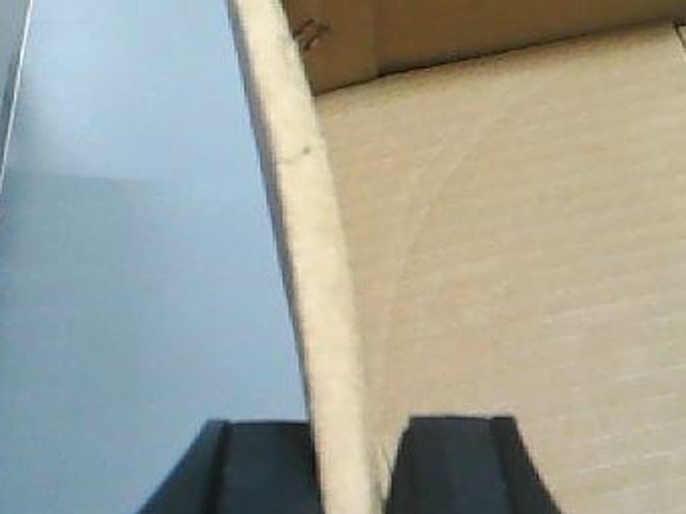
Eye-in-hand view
Seen from the camera, of the point at (384, 150) and the point at (493, 428) the further one is the point at (384, 150).
Measured point to point, the point at (301, 210) and the point at (493, 428) are 1.2 inches apart.
Between the point at (335, 343) and the point at (386, 297), the object deeper in the scene is the point at (386, 297).
Looking at the point at (420, 242) and the point at (301, 210), the one further back is the point at (420, 242).
The z-distance from the camera to the point at (354, 388) is 4.1 inches.
